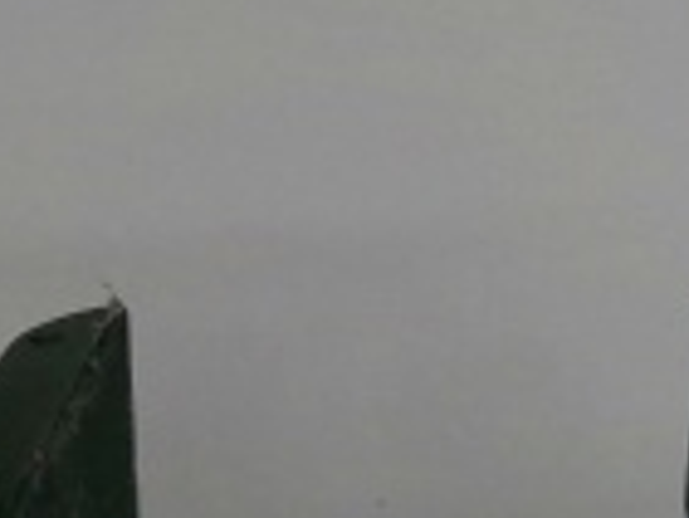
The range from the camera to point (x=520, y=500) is 16.2 centimeters.
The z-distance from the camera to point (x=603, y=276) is 19.6 centimeters.
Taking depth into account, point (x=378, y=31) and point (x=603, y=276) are 7.9 centimeters apart.
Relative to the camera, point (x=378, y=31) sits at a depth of 23.9 centimeters.
